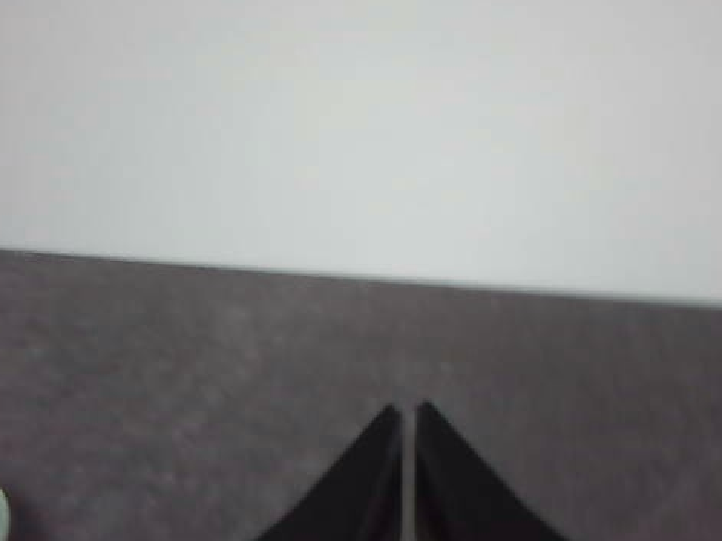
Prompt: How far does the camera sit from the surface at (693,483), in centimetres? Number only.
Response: 44.6

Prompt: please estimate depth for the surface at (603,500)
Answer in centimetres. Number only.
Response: 43.0

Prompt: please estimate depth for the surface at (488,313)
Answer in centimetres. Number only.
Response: 69.0

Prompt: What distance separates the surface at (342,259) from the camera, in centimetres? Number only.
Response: 77.1

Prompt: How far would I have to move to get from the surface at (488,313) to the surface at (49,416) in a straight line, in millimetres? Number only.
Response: 397

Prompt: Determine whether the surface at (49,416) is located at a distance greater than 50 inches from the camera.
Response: Nope

